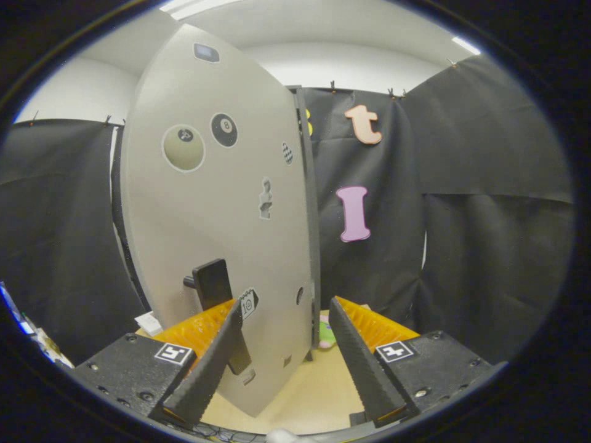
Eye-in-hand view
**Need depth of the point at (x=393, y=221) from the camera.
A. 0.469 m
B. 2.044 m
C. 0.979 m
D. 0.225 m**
C. 0.979 m

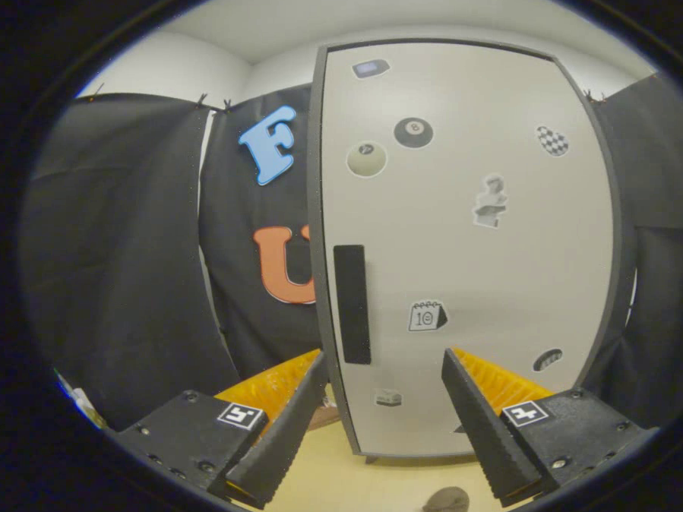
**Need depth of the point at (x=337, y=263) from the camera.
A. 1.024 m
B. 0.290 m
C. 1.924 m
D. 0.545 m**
B. 0.290 m

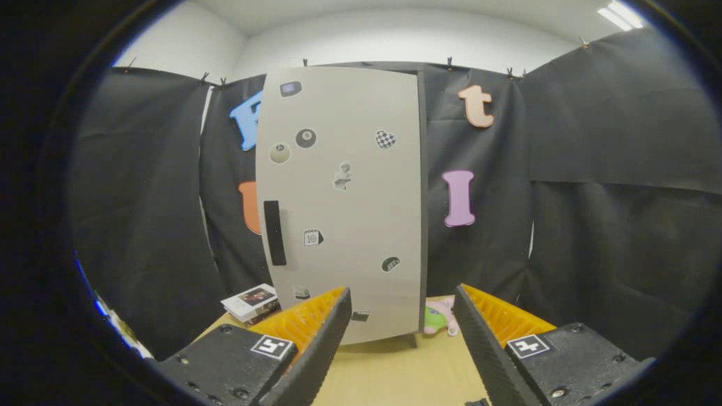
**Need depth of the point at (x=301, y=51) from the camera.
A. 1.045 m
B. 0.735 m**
A. 1.045 m

